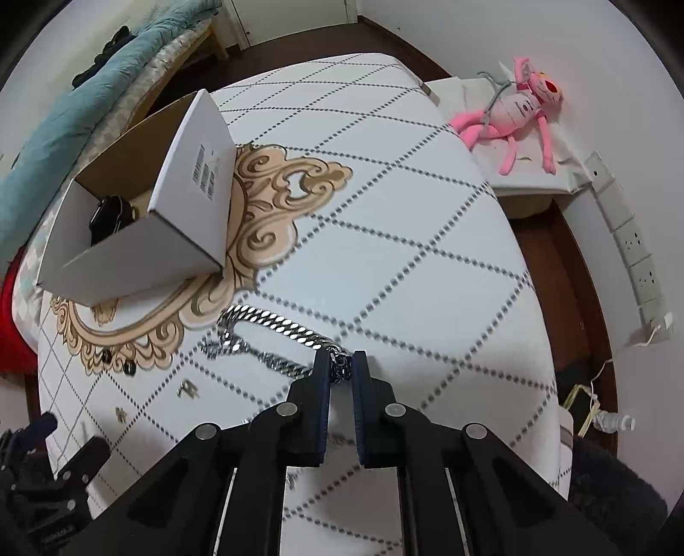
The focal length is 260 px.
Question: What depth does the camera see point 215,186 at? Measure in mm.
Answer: 150 mm

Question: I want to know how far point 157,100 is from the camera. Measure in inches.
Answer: 46.3 in

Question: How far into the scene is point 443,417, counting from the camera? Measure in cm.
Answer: 11.5 cm

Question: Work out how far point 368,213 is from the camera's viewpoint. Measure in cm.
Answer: 15.5 cm

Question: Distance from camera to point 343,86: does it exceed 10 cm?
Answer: yep

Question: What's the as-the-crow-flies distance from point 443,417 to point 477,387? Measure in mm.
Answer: 24 mm

